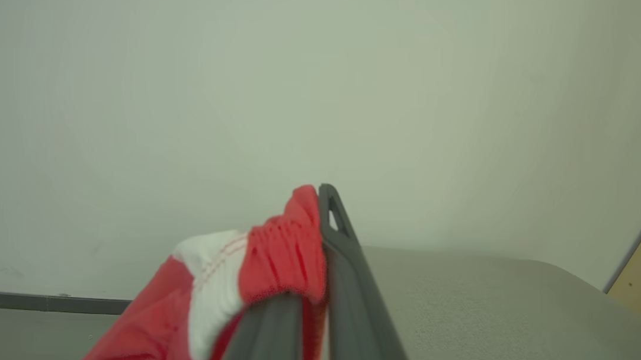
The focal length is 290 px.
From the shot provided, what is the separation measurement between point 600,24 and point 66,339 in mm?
1369

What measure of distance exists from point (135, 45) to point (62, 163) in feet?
0.908

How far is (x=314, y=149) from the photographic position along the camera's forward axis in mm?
660

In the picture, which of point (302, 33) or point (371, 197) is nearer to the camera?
point (302, 33)

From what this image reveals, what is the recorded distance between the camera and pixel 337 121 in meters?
0.645

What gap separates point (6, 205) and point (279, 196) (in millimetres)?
562

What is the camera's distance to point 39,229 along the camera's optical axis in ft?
1.863

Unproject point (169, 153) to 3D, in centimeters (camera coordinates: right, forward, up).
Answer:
(-30.8, 58.0, 5.6)

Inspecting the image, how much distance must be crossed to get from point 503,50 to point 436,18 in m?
0.184

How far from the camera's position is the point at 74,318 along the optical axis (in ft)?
1.999

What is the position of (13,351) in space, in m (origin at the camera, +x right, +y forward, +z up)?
(-0.604, 0.503, -0.339)

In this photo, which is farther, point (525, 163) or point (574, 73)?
point (525, 163)

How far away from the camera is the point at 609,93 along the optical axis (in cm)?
78.3

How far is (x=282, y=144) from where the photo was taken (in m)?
0.636

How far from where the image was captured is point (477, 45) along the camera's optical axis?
0.643 metres

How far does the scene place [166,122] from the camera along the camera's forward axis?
55.5cm

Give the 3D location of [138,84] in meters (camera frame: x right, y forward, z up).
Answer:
(-0.334, 0.516, 0.176)

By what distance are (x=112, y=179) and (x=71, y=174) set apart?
75 mm

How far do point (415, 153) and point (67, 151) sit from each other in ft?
2.454

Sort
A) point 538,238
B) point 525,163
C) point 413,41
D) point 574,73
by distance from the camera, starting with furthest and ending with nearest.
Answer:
point 538,238
point 525,163
point 574,73
point 413,41

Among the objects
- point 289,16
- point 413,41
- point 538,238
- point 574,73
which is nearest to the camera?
point 289,16

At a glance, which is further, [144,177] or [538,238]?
[538,238]

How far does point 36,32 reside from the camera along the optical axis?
0.439m
